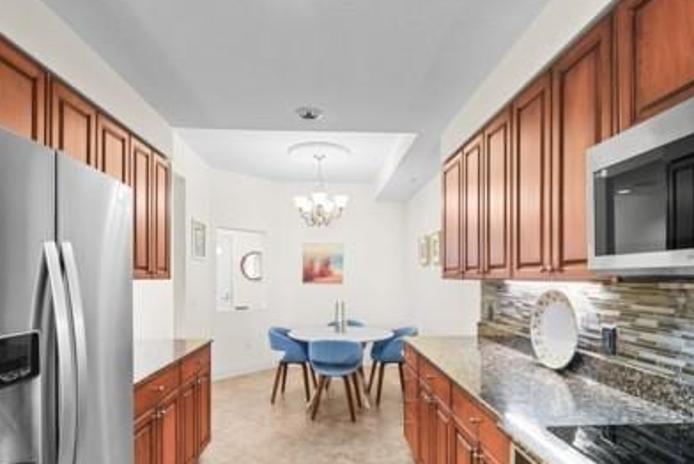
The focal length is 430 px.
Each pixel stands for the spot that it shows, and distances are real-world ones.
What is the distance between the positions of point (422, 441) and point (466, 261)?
1226 millimetres

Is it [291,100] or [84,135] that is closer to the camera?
[84,135]

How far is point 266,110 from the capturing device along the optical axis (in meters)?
3.12

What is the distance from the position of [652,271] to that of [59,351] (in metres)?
1.64

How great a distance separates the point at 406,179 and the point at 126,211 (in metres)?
4.01

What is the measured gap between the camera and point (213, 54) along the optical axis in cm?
235

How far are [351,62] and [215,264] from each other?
382 centimetres

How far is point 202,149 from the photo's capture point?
4.97 m

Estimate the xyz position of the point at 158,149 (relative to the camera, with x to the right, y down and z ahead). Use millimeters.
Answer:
(-1353, -564, 3154)

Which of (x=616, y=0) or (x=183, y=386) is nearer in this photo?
(x=616, y=0)

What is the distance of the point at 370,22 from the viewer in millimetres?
2108

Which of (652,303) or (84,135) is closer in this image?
(652,303)

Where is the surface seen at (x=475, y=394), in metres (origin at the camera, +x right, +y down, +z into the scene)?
(0.50, 0.64, 1.62)

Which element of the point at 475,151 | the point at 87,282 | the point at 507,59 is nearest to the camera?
the point at 87,282

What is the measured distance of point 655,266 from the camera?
1.11m

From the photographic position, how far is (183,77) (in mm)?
2605

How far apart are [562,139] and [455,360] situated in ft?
3.98

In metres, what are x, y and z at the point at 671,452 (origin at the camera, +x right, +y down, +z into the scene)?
(0.84, 0.58, 1.07)

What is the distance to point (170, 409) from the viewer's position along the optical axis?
7.55 ft

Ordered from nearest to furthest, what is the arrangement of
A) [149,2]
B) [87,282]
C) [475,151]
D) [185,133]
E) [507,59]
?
[87,282] → [149,2] → [507,59] → [475,151] → [185,133]

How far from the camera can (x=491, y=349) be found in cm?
263

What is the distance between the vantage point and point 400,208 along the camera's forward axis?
22.4ft

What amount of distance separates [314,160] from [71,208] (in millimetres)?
4170
